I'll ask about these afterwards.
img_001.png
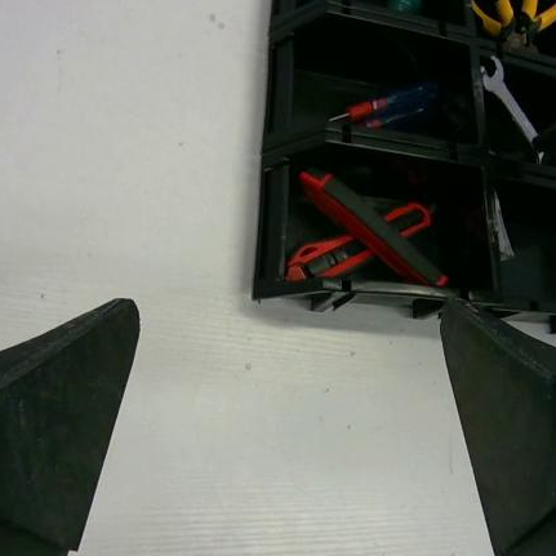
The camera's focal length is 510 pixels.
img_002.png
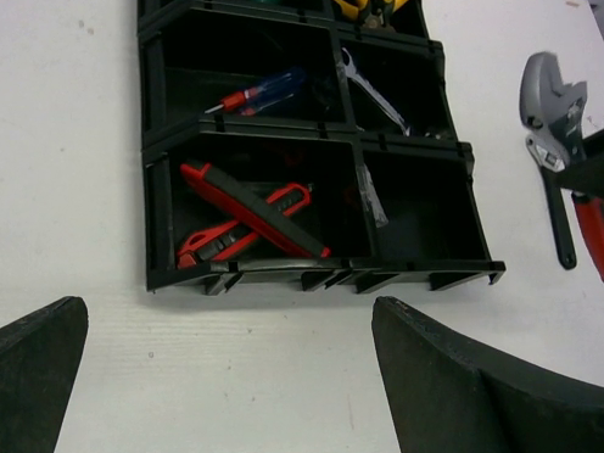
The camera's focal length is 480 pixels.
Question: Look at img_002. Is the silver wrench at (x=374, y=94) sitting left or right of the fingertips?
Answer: right

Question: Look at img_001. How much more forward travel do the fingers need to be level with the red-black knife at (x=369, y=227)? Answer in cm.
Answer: 17.8

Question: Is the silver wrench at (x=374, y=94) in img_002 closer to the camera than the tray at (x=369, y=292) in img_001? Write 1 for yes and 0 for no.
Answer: 0

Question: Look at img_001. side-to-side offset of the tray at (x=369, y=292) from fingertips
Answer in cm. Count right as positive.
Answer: +4.7

